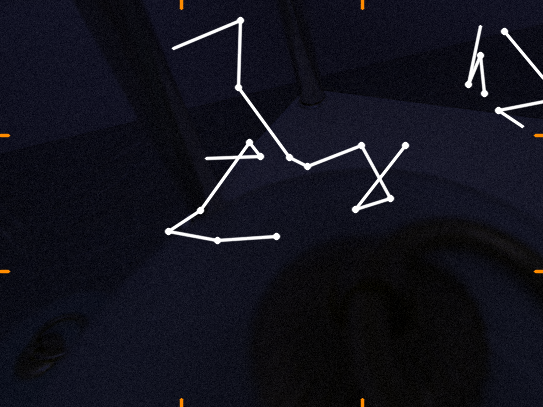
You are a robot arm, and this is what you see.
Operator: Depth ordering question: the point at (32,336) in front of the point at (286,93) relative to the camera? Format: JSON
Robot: {"estimate": true}
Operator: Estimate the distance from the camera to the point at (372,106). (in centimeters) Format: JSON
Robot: {"estimate_cm": 36.3}
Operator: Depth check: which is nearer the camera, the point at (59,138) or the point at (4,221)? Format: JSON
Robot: {"estimate": "point at (4,221)"}
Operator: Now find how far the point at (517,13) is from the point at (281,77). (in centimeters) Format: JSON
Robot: {"estimate_cm": 38.9}
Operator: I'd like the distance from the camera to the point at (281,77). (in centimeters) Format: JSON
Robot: {"estimate_cm": 58.3}
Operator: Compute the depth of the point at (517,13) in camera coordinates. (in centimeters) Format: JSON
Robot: {"estimate_cm": 53.3}
